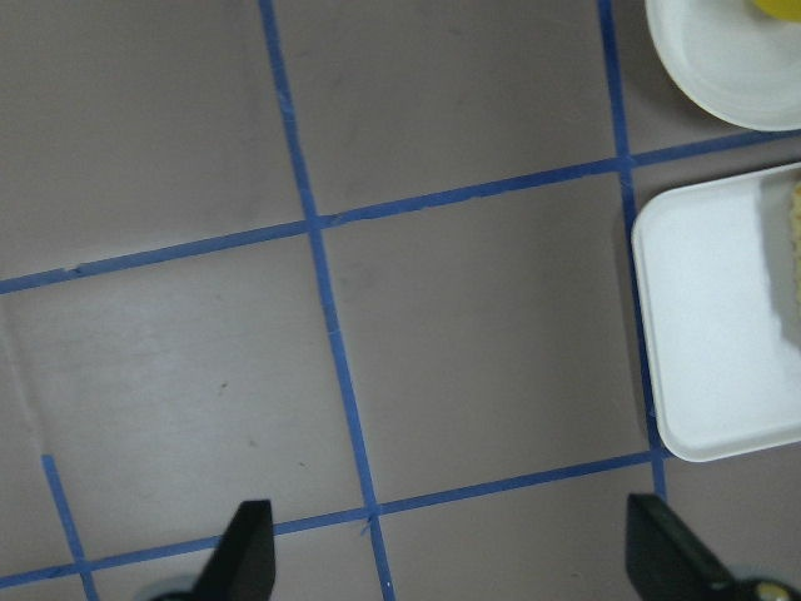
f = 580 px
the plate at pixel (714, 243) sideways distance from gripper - right: 22.7cm
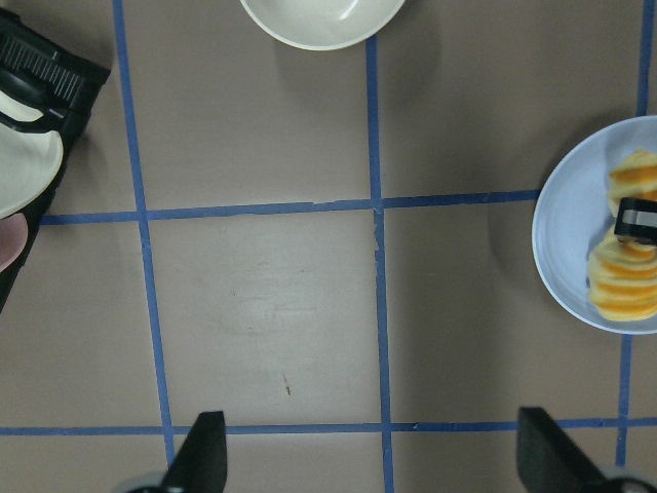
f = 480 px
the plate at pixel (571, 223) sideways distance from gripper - right: 21.4cm
